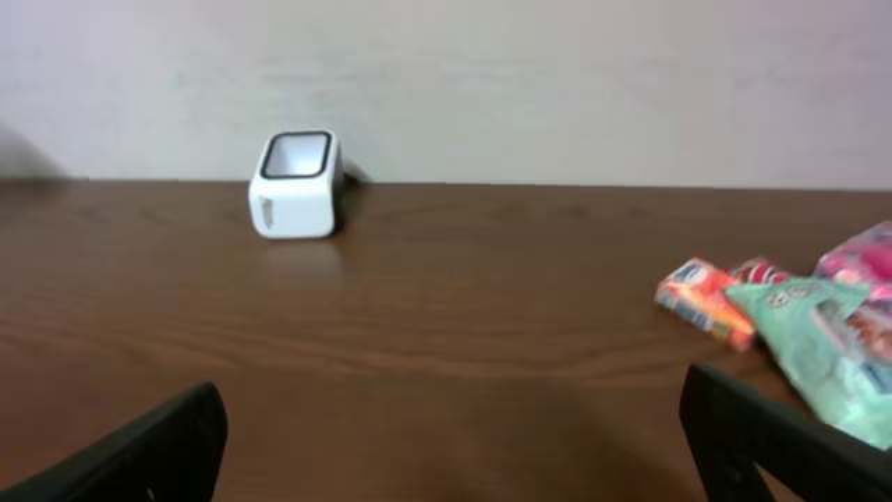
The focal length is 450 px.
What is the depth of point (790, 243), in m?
0.46
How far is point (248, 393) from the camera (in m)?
0.31
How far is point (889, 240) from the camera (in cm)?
35.0
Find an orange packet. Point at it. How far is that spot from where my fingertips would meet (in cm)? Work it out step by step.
Where the fingertips would meet: at (440, 415), depth ≈ 9.5 cm
Orange packet: at (689, 290), depth ≈ 35.6 cm
Ahead = object depth − fingertip depth = 35.6 − 9.5 = 26.1 cm
Right of the fingertips ≈ 19.6 cm
Down from the fingertips ≈ -0.2 cm
Distance = √(ahead² + right² + down²) = √(26.1² + 19.6² + (-0.2)²) = 32.6 cm
